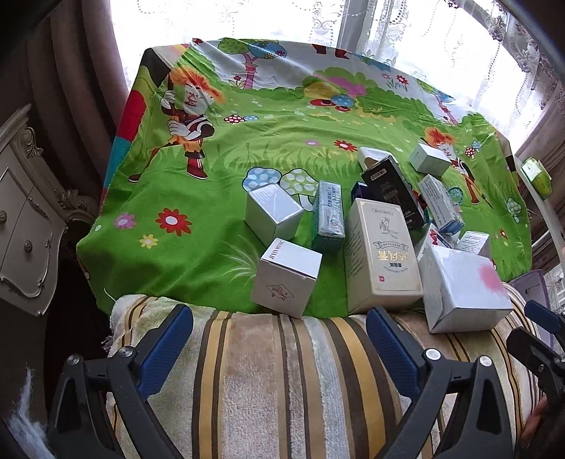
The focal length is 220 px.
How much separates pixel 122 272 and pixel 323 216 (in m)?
0.19

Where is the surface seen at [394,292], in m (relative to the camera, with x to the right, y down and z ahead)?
(0.087, 0.036, 0.145)

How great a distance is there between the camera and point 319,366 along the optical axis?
0.347 ft

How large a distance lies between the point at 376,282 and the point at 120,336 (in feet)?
0.62

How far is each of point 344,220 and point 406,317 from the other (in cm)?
11.7

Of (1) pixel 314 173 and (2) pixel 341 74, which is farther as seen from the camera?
(2) pixel 341 74

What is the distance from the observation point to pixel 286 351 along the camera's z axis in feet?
0.37

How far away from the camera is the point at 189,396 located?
0.280ft

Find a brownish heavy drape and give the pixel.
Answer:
(71, 88)

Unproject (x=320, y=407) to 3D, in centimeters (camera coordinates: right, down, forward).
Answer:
(2.1, 8.4, 8.7)

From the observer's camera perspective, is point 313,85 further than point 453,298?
Yes

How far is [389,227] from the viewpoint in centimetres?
17.7

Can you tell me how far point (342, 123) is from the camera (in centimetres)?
37.7

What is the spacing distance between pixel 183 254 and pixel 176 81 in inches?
11.22

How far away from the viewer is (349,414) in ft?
0.27

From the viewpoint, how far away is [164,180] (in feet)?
0.68

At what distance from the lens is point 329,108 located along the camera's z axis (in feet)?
1.34

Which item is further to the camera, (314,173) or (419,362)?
(314,173)

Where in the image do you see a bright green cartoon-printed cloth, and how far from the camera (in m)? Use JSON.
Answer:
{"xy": [198, 226], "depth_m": 0.201}
